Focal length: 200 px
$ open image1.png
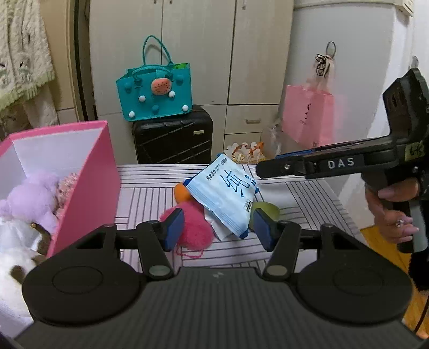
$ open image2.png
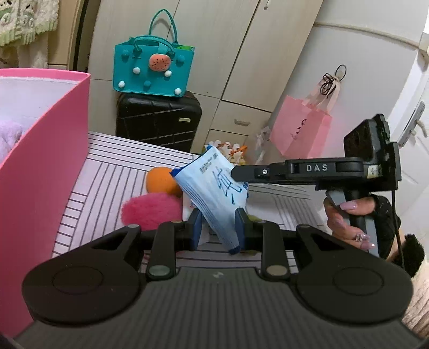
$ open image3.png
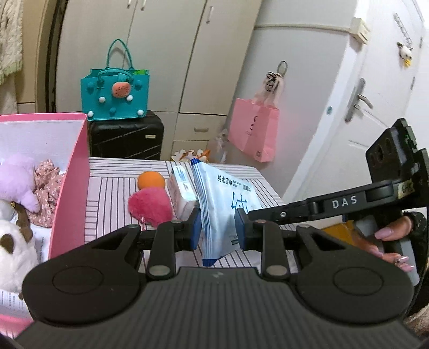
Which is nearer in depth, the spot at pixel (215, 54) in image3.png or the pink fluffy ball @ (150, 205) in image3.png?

the pink fluffy ball @ (150, 205) in image3.png

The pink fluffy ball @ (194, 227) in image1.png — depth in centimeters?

21.1 cm

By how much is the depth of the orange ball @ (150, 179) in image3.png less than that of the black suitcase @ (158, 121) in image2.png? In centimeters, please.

46.7 cm

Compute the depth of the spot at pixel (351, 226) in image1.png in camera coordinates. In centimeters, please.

25.7 cm

